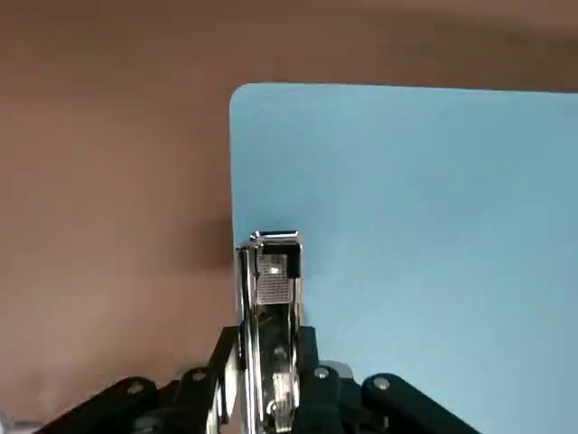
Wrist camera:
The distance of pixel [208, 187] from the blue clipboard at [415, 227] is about 17 cm.
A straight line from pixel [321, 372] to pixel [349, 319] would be 5 cm long.
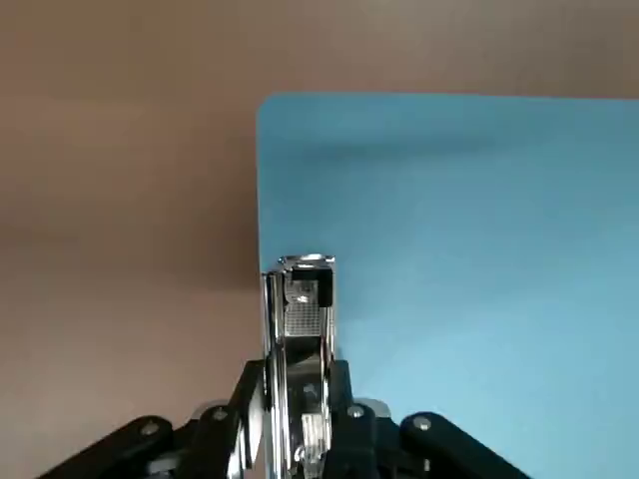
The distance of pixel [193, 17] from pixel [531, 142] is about 25 cm.
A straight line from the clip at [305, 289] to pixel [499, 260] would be 8 cm long.
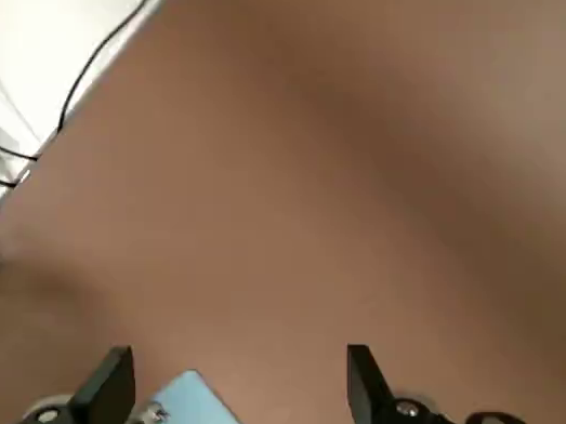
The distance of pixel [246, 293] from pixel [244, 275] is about 2 cm.
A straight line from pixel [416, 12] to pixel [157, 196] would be 35 cm long.
